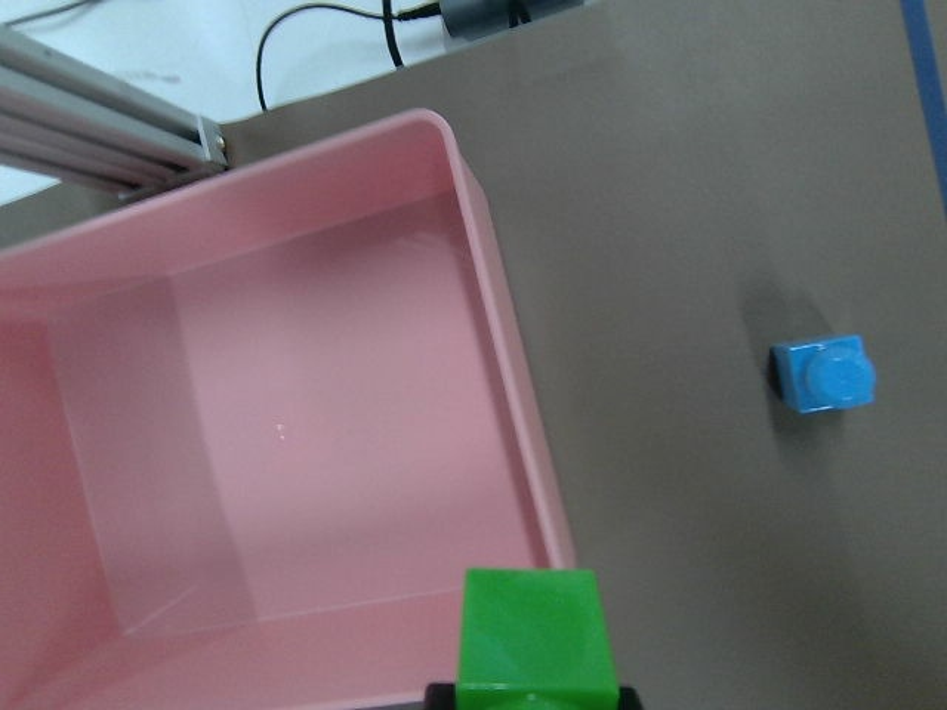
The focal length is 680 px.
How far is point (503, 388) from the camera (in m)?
0.376
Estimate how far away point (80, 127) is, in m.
0.304
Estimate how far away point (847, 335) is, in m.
0.340
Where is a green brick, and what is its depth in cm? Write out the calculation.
Pixel: (534, 636)
Edge pixels: (462, 639), (607, 639)
Apparent size = 607 - 462 = 145 px
Physical size ~ 2.9 cm
Depth = focal length * physical size / apparent size = 680 * 2.9 / 145 = 13.6 cm
